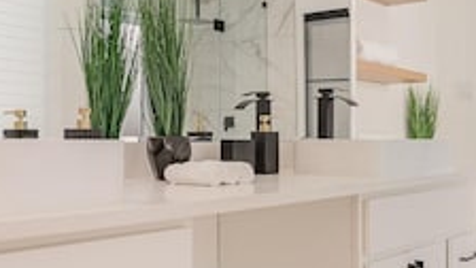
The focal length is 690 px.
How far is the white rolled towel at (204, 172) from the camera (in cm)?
160.6
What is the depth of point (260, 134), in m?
2.193
